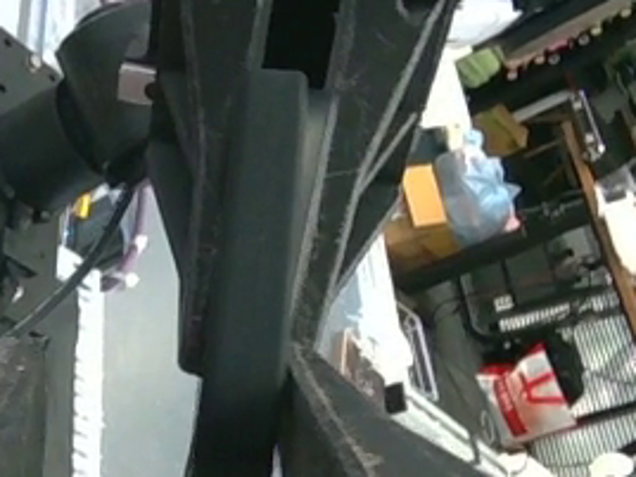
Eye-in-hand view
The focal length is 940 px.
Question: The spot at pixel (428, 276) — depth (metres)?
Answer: 3.68

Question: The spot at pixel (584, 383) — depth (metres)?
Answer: 3.96

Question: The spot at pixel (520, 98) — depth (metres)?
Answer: 4.72

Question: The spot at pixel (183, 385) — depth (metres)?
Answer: 0.61

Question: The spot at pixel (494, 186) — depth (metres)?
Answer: 3.39

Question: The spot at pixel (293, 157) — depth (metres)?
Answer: 0.14

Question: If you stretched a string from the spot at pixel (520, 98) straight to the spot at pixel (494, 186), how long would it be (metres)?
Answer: 1.47

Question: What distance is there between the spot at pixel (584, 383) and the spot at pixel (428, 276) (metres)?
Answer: 0.83

